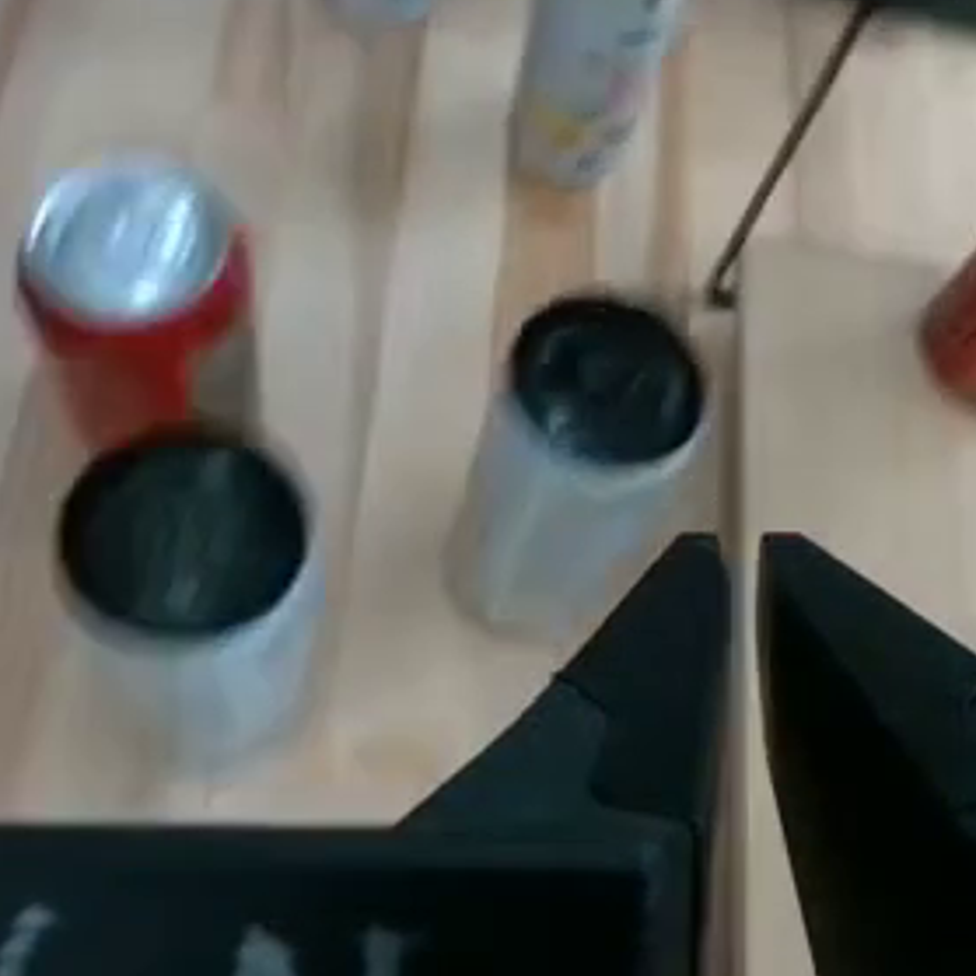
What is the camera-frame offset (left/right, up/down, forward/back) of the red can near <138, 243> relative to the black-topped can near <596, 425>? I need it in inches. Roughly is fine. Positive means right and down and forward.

[-5, -2, +1]

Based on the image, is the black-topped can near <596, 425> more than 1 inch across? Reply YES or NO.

YES.

